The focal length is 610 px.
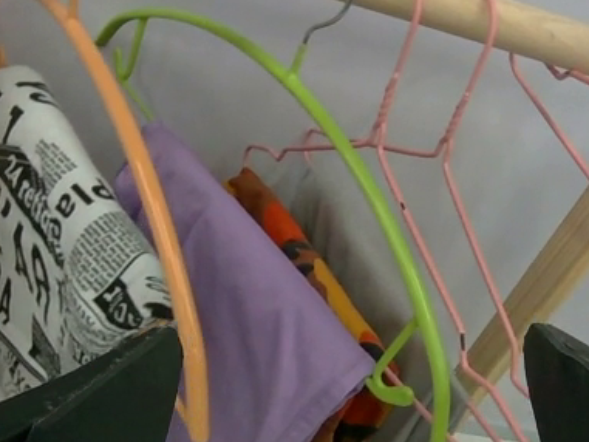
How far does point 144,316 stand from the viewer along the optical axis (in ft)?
1.04

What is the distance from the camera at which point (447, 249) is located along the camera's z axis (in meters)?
0.67

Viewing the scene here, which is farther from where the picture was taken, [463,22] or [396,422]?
[396,422]

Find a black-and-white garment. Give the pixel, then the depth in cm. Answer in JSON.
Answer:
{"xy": [54, 248], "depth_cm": 37.7}

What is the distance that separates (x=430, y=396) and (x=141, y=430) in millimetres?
296

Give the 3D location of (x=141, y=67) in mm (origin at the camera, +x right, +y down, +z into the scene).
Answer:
(-133, -134, 552)

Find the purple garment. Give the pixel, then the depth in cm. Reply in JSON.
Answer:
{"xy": [246, 339], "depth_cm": 39.5}

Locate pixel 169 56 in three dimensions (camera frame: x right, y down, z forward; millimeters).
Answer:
(-107, -142, 545)

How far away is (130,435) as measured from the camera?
118 millimetres

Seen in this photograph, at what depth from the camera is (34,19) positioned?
530mm

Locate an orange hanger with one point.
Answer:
(142, 183)

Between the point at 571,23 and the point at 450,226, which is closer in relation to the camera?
the point at 571,23

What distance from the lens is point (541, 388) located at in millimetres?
130

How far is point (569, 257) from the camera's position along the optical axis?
0.48 metres

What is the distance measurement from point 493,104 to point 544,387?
47.2 centimetres

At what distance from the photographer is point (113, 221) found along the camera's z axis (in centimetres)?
36.4

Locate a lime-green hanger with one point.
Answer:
[370,186]

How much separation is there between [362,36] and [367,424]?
325 mm

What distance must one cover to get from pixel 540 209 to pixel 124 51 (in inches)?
17.17

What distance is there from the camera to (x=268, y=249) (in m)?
0.41

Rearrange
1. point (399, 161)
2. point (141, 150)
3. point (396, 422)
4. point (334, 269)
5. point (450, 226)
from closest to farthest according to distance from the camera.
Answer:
point (141, 150) < point (396, 422) < point (334, 269) < point (399, 161) < point (450, 226)
